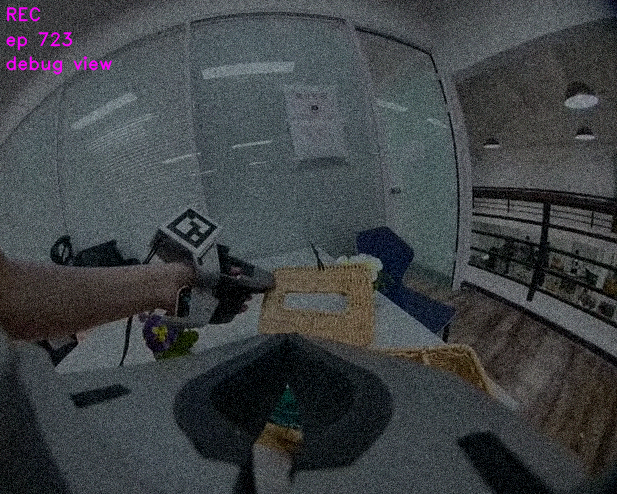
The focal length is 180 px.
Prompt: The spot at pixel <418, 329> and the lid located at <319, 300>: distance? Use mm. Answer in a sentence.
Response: It's about 269 mm.

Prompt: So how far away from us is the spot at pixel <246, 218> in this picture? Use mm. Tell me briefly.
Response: 928 mm, roughly.

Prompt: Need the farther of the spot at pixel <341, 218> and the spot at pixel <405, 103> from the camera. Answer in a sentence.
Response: The spot at pixel <405, 103> is further away.

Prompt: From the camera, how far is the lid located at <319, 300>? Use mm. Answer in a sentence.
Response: It's roughly 511 mm from the lens.

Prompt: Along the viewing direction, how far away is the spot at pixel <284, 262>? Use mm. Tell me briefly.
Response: Estimated at 859 mm.

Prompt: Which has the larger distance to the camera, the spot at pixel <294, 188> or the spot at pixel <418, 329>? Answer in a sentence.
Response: It would be the spot at pixel <294, 188>.

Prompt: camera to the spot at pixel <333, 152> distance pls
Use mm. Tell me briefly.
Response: 966 mm, roughly.

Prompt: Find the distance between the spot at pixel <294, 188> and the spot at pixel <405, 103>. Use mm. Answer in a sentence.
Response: My estimate is 1699 mm.

